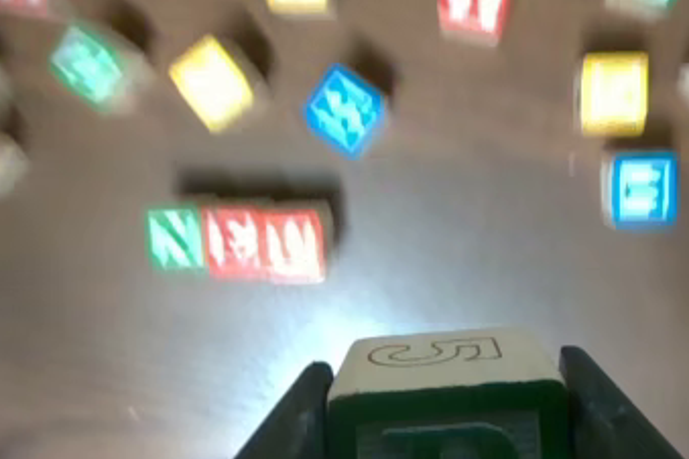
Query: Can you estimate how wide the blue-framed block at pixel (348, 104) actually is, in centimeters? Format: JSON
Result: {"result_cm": 3.8}
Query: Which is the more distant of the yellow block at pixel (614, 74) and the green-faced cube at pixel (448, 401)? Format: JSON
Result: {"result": "yellow block"}
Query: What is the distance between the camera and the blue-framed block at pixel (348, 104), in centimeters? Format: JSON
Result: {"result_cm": 32.3}
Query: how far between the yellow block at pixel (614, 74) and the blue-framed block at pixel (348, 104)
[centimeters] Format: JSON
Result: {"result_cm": 12.9}
